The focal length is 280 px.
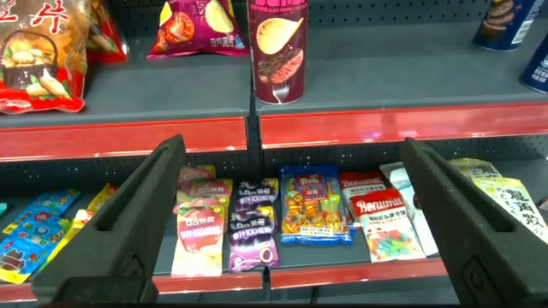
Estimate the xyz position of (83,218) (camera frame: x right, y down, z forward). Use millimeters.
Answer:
(-487, 145, 688)

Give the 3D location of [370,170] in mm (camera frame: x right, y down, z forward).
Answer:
(267, 29, 802)

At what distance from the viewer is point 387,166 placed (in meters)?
0.778

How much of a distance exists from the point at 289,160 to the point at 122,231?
2.306 ft

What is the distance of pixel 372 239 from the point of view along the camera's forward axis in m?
0.638

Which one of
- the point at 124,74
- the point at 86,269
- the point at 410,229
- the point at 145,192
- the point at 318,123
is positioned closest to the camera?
the point at 86,269

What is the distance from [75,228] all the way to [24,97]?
0.460m

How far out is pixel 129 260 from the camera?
3.09 inches

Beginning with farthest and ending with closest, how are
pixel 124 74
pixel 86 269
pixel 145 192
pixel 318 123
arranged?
pixel 124 74 > pixel 318 123 > pixel 145 192 > pixel 86 269

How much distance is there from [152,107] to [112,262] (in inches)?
11.89

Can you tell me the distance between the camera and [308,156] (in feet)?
2.546

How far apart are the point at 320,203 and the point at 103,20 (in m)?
0.570

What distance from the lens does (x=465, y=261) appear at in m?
0.084

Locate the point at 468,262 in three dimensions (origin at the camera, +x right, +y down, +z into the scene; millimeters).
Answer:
(57, 30, 83)

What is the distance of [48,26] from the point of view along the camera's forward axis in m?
0.353

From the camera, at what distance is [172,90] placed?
0.371 m

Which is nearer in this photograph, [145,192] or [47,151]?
[145,192]

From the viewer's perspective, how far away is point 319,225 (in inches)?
25.33

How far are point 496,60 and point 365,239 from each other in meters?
0.426

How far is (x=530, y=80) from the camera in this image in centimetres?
35.3

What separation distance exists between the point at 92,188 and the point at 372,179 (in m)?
0.787

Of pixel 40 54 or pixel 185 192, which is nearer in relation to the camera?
pixel 40 54

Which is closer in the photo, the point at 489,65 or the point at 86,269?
the point at 86,269
